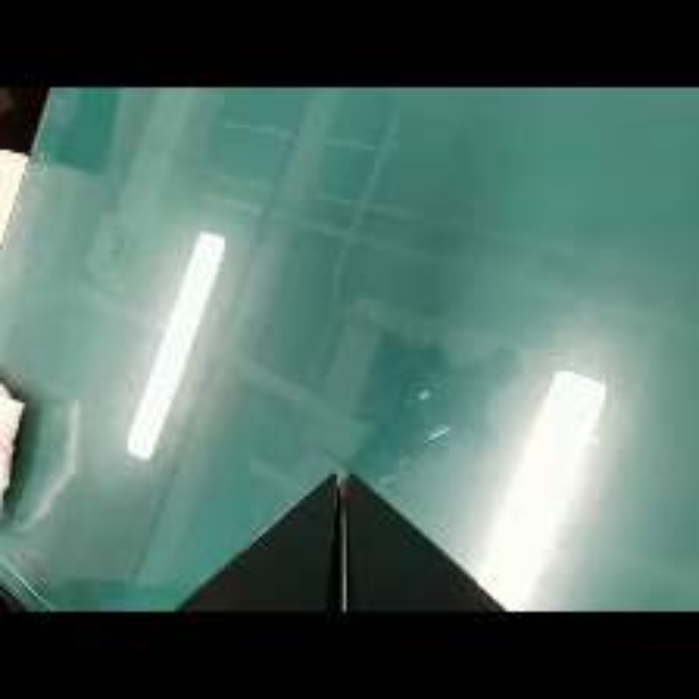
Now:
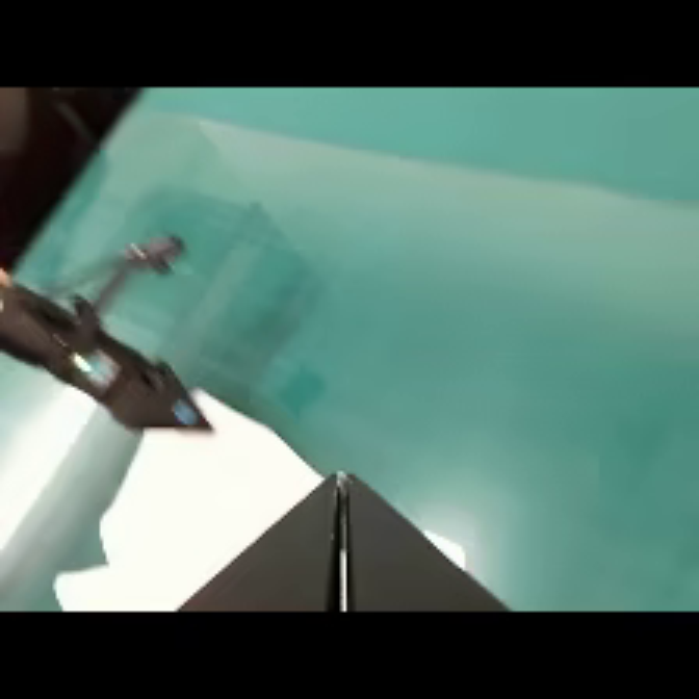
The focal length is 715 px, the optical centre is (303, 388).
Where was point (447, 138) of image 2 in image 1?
out of view
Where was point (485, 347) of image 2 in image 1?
[530, 128]
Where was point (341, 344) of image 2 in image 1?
[357, 166]
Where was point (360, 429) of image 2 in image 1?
[388, 265]
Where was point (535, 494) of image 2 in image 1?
[609, 308]
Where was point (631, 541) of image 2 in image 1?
out of view
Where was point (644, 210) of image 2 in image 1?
out of view
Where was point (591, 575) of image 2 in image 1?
[691, 401]
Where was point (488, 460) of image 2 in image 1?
[545, 275]
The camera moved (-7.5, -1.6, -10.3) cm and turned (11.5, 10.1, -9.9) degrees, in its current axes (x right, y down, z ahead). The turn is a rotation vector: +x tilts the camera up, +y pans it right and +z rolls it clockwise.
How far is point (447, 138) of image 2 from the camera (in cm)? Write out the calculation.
Match in image 1: out of view, so can't triangulate
Estimated depth ≈ 73.3 cm
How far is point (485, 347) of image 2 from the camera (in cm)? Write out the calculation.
Match in image 1: (530, 128)
Lens distortion: small
Corrected for the turn = (530, 128) rotated by (-11.5, -10.1, 9.9) degrees = (416, 316)
Parallax in x = 416 - 485 = -69 px
Pixels from centre = 416 - 303 = 113 px
Depth = (focal length × move right - pixels from centre × move ahead) / parallax = (715 × (-7.5) - 113 × (-10.3)) / (-69) = (-5362.5 - (-1163.9)) / (-69) = -4198.6 / (-69) = 60.8 cm
